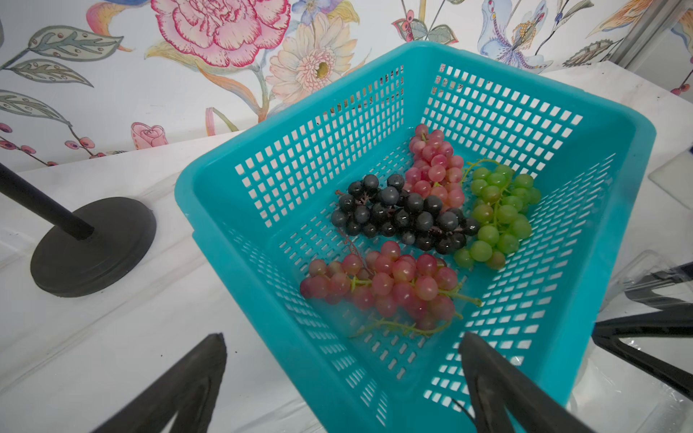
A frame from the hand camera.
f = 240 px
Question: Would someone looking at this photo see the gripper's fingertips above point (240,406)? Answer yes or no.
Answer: yes

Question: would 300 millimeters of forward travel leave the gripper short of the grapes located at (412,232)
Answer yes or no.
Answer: no

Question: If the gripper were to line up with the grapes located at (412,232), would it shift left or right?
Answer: right

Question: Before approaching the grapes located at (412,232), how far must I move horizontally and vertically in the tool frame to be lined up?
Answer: right by 70 millimeters; down by 42 millimeters

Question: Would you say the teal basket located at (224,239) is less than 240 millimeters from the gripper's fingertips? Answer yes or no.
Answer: yes

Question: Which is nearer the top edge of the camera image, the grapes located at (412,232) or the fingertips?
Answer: the grapes located at (412,232)

